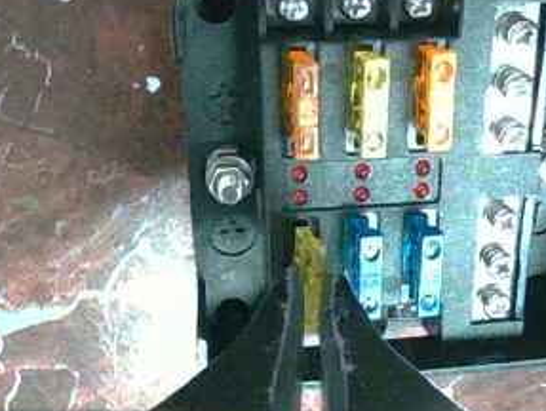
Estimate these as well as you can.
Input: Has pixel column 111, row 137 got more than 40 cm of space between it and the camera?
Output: No.
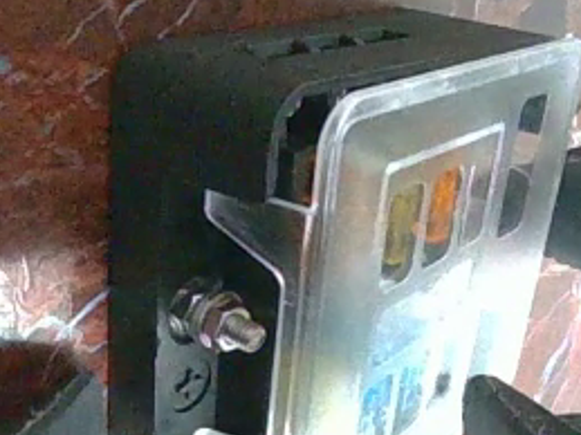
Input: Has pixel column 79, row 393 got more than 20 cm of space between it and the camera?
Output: No.
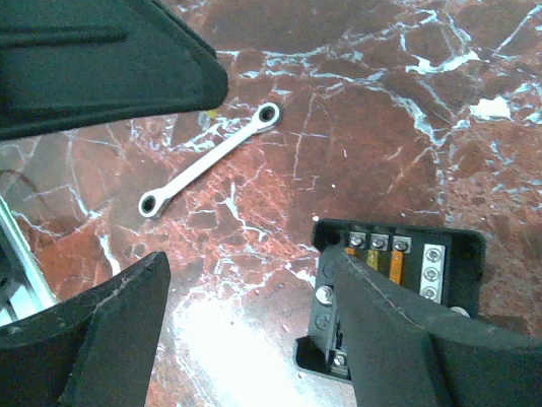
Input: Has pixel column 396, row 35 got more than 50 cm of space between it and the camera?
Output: No.
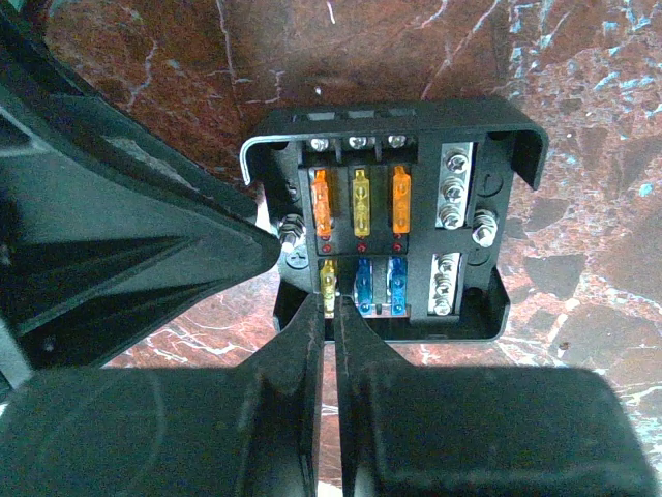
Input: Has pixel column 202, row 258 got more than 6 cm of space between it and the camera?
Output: Yes.
